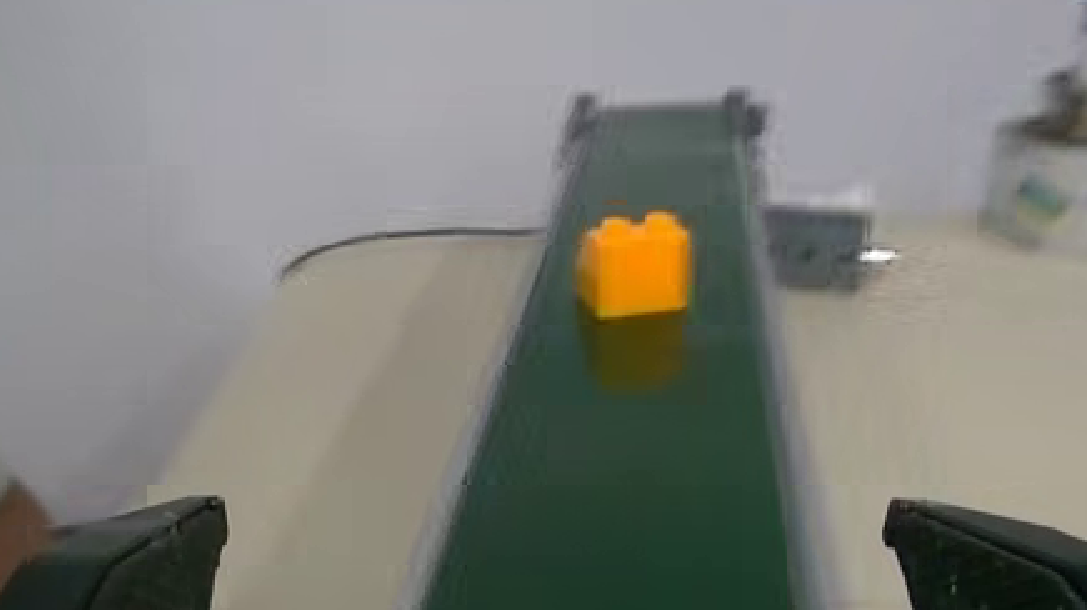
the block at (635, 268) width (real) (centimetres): 3.9
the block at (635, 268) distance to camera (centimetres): 33.1
